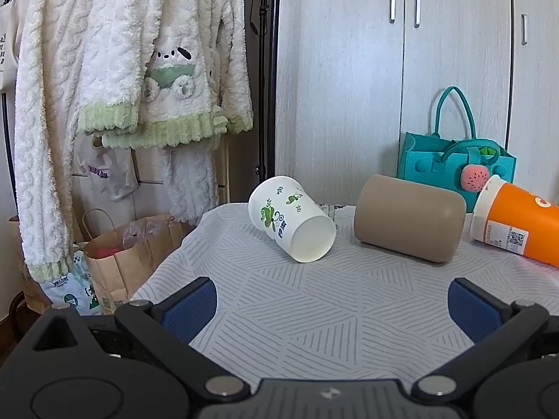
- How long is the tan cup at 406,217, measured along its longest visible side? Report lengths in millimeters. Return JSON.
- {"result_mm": 110}
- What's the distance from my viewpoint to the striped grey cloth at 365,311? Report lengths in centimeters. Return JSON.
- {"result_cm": 27.5}
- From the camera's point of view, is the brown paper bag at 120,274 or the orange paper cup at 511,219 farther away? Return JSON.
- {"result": "brown paper bag"}
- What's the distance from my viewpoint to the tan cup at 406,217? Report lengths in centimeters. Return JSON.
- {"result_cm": 35.1}
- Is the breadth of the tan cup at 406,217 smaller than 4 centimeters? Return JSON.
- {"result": false}
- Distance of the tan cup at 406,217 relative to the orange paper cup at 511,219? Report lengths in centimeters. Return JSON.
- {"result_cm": 12.5}
